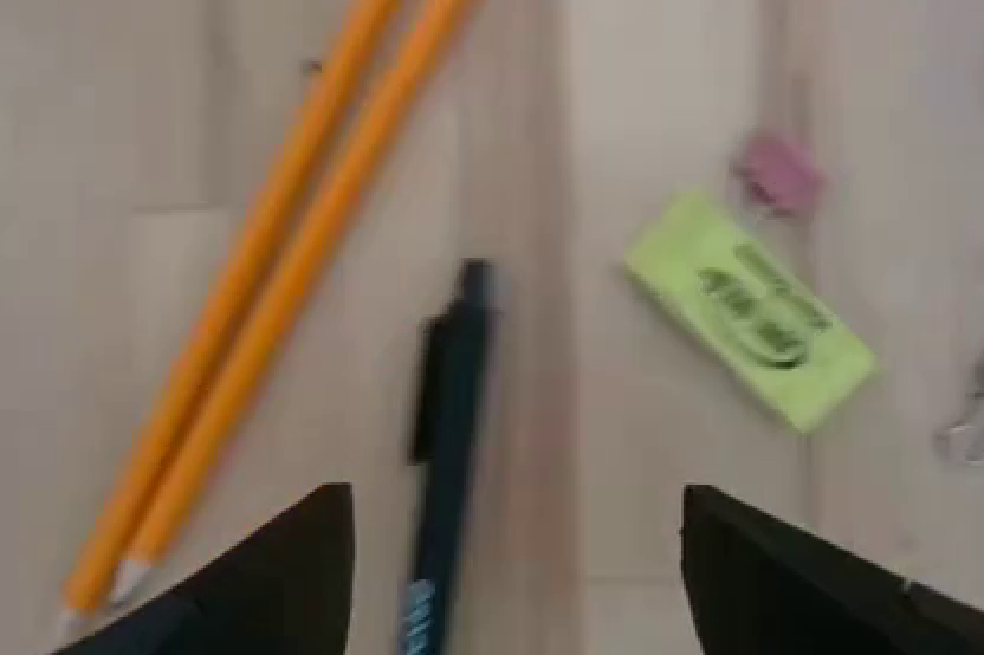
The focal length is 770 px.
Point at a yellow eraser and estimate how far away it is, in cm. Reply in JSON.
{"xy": [722, 287], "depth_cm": 15.2}
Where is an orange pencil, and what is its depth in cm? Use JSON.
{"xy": [285, 294], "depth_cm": 15.8}
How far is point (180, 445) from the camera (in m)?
0.164
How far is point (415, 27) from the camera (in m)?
0.155
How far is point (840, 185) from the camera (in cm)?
15.3
